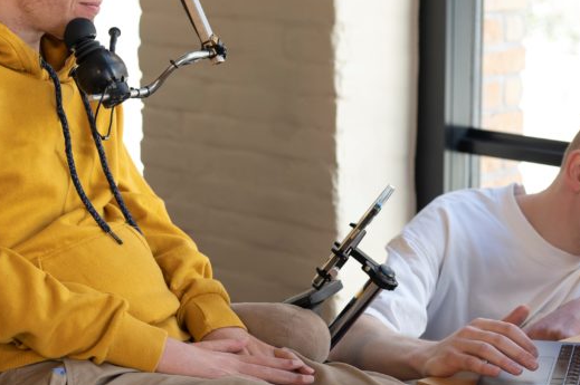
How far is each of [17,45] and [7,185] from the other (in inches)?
8.3

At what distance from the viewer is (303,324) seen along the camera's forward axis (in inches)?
83.9

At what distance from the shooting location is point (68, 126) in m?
2.04

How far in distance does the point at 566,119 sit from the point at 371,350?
1.04 m

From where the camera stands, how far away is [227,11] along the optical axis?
120 inches

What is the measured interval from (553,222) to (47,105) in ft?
2.99

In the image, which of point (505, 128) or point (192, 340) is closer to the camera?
point (192, 340)

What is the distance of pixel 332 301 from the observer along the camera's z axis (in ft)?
9.79

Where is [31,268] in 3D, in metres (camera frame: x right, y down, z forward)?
(-0.36, 0.11, 1.86)

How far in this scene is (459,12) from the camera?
2.98 m

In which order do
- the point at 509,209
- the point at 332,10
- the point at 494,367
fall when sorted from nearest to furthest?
the point at 494,367, the point at 509,209, the point at 332,10

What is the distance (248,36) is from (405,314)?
101cm

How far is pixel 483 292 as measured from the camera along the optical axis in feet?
7.74

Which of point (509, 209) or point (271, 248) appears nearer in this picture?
point (509, 209)

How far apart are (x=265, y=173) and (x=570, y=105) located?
70cm

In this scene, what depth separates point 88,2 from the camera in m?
2.00

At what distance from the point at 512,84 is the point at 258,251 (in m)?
0.70

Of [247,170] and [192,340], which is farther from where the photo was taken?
[247,170]

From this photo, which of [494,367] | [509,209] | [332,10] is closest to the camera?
[494,367]

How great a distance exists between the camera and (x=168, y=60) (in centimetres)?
320

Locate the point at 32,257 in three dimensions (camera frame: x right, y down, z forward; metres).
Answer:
(-0.37, 0.09, 1.94)

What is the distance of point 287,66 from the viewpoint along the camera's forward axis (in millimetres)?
2952

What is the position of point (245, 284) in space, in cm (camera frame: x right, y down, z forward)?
(-10, 21, 312)
